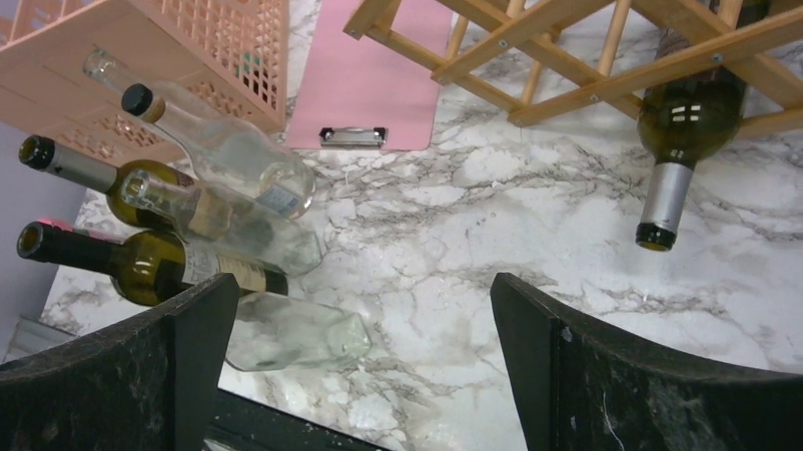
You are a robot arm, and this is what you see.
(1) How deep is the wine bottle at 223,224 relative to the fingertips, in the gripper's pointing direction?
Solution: 0.204 m
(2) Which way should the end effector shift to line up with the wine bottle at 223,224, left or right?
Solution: Left
